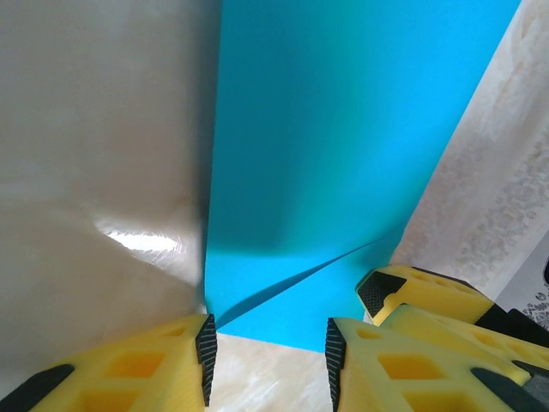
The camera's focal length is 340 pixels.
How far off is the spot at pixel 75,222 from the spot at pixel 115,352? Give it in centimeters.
2.9 cm
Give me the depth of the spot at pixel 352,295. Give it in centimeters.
15.5 cm
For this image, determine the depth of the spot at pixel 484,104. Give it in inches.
5.7 in
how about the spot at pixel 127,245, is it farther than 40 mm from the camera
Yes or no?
yes
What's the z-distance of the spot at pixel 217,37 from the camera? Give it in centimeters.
6.1 cm
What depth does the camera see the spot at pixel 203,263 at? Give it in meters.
0.088 m
